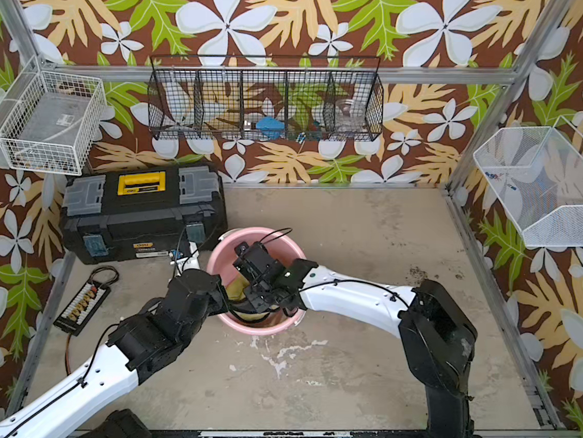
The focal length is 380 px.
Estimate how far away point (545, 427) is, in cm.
80.9
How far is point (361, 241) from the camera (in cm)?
109.2
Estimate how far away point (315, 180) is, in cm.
127.1
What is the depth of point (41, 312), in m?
0.990
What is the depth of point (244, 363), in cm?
87.6
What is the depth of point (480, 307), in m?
0.968
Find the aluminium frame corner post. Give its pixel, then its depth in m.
(562, 1), 0.812 m
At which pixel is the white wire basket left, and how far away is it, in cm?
(49, 121), 87.8 cm
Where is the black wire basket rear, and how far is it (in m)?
(209, 96), 0.992 m
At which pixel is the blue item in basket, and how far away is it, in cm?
(270, 126), 96.2 cm
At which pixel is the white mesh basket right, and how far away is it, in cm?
(558, 190), 82.9 cm
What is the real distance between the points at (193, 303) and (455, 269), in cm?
80.3
